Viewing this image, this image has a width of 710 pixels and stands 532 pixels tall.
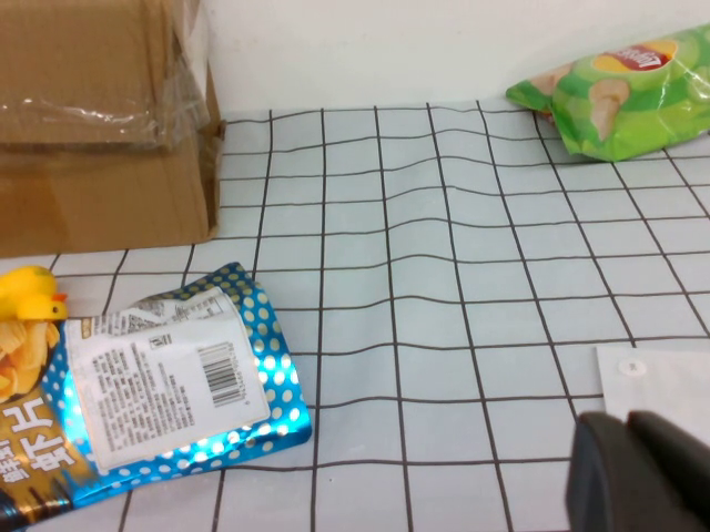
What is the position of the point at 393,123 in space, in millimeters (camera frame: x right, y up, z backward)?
(36, 146, -629)

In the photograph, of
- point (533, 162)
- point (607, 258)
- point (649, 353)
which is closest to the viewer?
point (649, 353)

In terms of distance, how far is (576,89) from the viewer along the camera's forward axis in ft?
1.903

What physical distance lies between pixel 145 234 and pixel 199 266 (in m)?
0.046

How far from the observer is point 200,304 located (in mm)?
391

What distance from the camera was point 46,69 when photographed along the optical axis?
1.269 ft

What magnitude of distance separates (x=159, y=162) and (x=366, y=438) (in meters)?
0.224

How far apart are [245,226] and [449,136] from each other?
0.699 ft

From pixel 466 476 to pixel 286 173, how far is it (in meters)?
0.307

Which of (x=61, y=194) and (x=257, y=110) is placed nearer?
(x=61, y=194)

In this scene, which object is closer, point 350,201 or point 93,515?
point 93,515

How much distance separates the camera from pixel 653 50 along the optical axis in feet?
1.936

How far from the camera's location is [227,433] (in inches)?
14.28

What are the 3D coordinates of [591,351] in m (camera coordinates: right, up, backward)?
(0.152, -0.046, -0.433)

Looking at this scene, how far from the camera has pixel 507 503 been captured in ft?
1.175

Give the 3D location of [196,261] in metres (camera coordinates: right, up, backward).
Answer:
(-0.115, 0.014, -0.494)

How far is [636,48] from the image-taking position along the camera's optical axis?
599mm

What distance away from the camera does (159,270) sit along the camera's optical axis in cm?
48.6

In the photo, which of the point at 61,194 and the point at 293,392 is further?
the point at 61,194

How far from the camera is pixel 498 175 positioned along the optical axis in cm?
57.1

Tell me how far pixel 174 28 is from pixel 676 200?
40.3cm

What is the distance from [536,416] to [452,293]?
0.109 m

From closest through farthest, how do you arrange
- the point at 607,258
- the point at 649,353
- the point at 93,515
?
the point at 93,515 → the point at 649,353 → the point at 607,258
